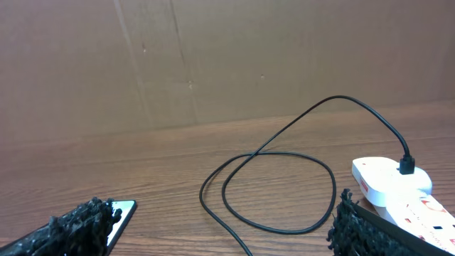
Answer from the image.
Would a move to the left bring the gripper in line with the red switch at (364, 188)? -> No
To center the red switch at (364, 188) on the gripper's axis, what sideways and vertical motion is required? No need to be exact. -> Move the gripper 18 centimeters to the right and 12 centimeters down.
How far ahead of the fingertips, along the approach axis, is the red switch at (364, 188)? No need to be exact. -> 17 centimeters ahead.
